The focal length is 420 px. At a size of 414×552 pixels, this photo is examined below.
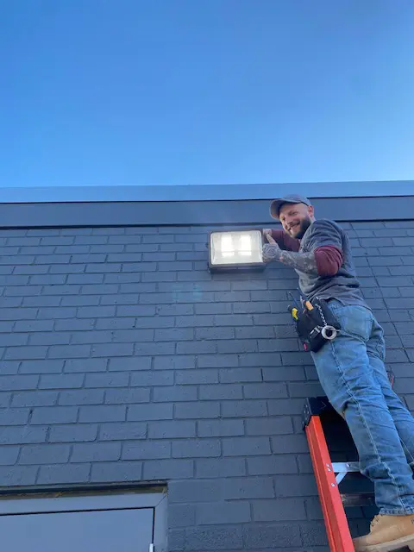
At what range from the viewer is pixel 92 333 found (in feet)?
9.93

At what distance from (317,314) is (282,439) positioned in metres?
0.84

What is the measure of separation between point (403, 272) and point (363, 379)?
5.86 ft

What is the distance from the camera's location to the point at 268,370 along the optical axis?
285 cm

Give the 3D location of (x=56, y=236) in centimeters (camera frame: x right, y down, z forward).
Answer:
(-132, -34, 364)

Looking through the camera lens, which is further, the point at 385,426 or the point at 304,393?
the point at 304,393

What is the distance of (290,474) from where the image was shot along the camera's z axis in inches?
94.7

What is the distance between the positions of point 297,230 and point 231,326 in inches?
33.2

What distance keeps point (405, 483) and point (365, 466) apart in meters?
0.19

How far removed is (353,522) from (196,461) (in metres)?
0.91

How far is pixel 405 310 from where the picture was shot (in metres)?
3.24

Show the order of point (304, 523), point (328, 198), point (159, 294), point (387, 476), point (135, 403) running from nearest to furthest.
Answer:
point (387, 476) → point (304, 523) → point (135, 403) → point (159, 294) → point (328, 198)

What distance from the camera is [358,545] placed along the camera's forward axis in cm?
181

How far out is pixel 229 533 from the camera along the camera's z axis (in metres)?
2.21

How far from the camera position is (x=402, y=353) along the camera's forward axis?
9.82ft

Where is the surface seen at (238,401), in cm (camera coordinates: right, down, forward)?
(20, 81, 270)

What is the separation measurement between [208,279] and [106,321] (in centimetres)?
86

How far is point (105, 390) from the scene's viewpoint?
107 inches

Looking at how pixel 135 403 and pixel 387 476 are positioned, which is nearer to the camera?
pixel 387 476

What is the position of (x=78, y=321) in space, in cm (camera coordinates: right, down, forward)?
(-96, 34, 310)

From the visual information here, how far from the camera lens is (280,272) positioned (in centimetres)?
342

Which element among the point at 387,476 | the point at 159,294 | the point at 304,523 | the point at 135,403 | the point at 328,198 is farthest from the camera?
the point at 328,198
